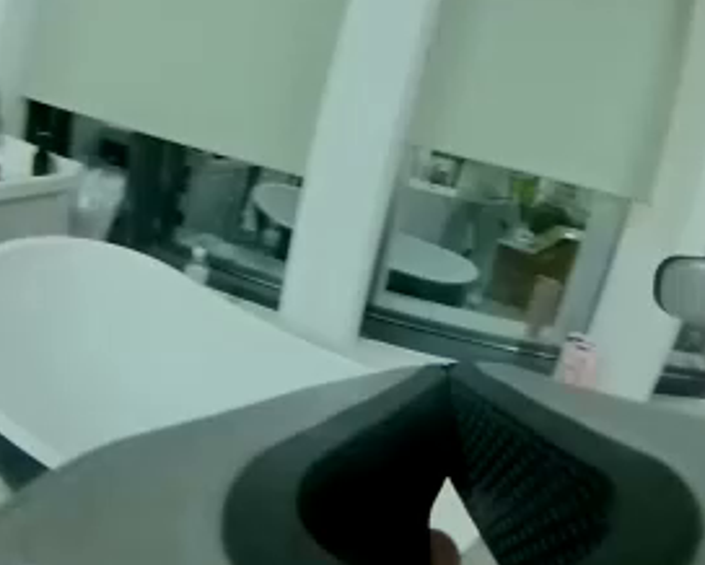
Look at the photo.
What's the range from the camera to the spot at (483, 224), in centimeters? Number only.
138.2
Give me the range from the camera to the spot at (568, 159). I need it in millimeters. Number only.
998
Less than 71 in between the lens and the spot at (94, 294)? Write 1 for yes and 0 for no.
1
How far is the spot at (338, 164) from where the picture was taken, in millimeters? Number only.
973
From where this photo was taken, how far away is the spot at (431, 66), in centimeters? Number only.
98.2
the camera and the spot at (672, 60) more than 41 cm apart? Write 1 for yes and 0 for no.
1
